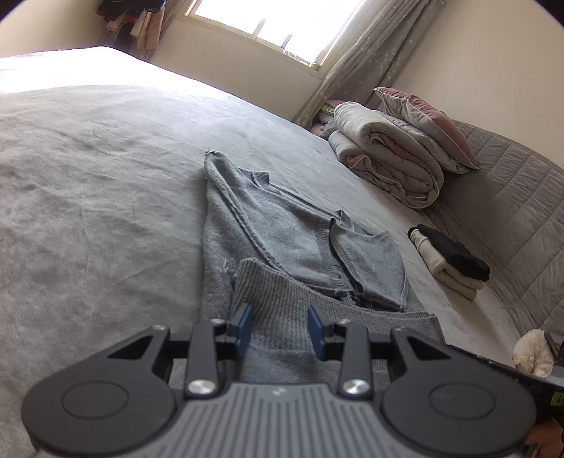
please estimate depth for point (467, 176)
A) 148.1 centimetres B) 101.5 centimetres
B) 101.5 centimetres
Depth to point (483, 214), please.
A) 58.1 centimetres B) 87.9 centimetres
B) 87.9 centimetres
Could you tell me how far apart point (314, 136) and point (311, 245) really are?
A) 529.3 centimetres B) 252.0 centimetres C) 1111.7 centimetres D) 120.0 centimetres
D) 120.0 centimetres
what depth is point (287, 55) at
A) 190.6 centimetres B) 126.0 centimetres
A) 190.6 centimetres
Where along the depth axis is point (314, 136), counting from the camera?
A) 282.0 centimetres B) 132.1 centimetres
B) 132.1 centimetres
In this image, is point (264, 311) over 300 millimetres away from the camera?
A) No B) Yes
A) No
